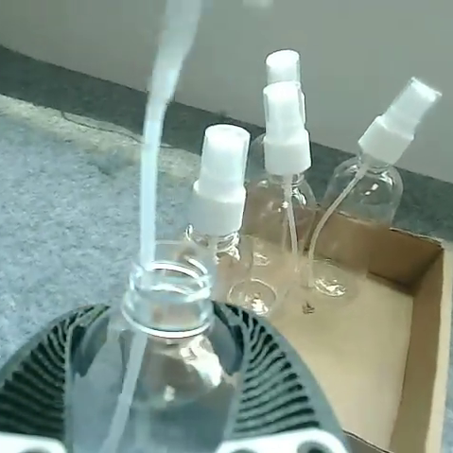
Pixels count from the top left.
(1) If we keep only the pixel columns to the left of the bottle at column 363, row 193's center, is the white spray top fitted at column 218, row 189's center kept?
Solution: yes
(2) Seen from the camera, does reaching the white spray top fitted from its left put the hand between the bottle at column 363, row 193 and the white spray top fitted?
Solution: no
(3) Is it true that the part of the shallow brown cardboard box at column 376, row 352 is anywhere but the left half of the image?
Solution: yes
